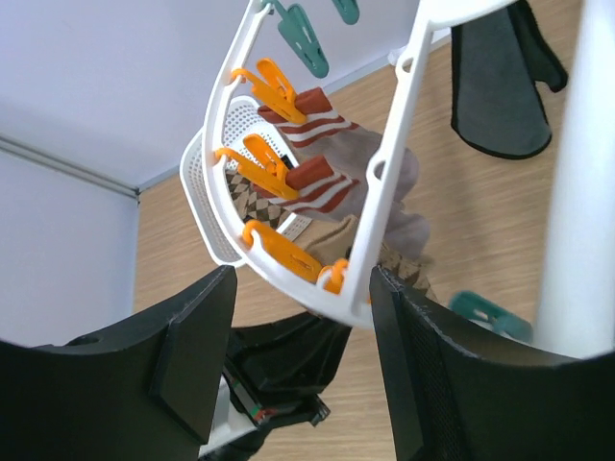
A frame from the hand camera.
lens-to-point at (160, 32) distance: 64.6cm.
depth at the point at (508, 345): 7.5cm.
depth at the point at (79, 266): 92.6cm.
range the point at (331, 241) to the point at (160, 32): 60.8cm.
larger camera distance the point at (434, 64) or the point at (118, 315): The point at (118, 315).
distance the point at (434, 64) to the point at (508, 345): 69.0cm.
